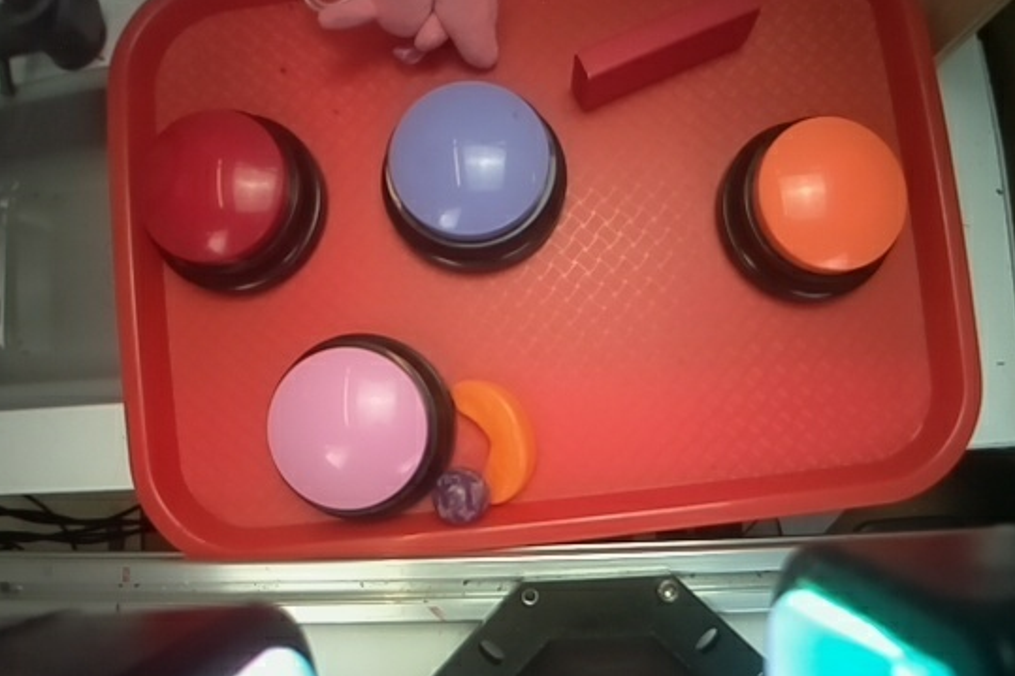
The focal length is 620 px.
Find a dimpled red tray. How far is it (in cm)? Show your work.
Location: (692, 400)
Opposite edges: (117, 268), (958, 226)
Apparent span = sqrt((958 - 117)^2 + (268 - 226)^2) = 842 px
Actual span ≈ 41.6 cm
Depth = focal length * actual span / apparent span = 620 * 41.6 / 842 = 30.6 cm
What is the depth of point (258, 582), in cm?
29.5
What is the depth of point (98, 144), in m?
0.309
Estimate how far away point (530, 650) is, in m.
0.264
